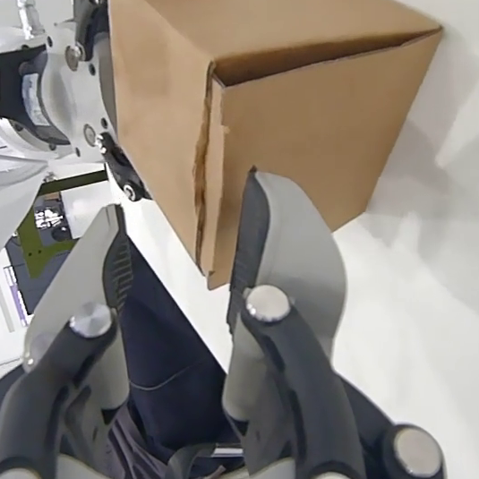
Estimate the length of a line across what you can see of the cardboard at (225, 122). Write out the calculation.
True size: about 11.1 cm
Edges: (117, 130), (408, 109)
Apparent size = sqrt((408 - 117)^2 + (130 - 109)^2) = 292 px
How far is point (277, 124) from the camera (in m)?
0.12
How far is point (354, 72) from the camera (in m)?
0.12
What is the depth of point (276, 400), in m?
0.08
